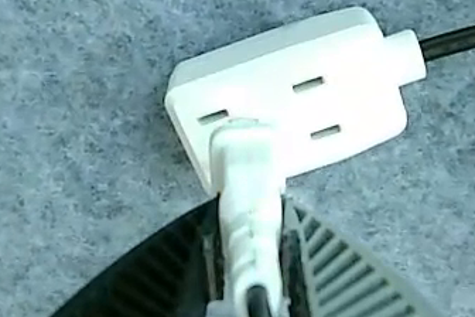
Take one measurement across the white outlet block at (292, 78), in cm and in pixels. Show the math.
True span ≈ 3.3 cm
Opposite edges: (276, 29), (322, 166)
Apparent span = √((322 - 276)² + (166 - 29)²) = 145 px
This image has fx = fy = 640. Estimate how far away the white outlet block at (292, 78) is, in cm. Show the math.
Distance from the camera = focal length · true span / apparent span = 640 · 3.3 / 145 = 14.6 cm
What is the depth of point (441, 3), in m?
0.150
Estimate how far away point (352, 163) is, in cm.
16.6
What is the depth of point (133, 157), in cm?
16.2
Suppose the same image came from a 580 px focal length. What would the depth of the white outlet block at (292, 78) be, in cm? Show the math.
Distance from the camera = focal length · true span / apparent span = 580 · 3.3 / 145 = 13.2 cm
